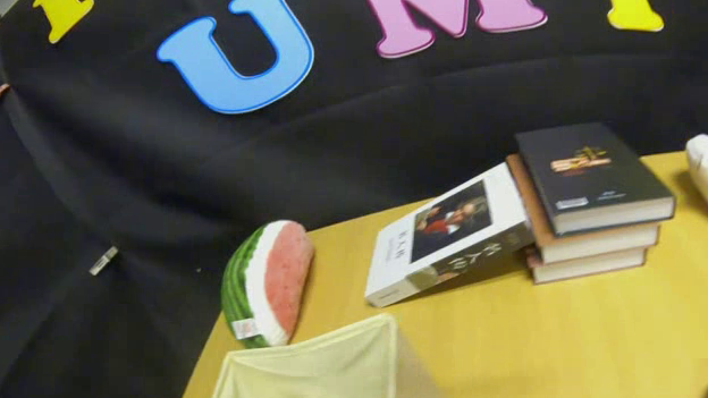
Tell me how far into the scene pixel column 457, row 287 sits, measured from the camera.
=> 52.0 cm
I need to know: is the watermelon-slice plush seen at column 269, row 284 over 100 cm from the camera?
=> no
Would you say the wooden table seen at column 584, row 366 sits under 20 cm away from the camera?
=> no
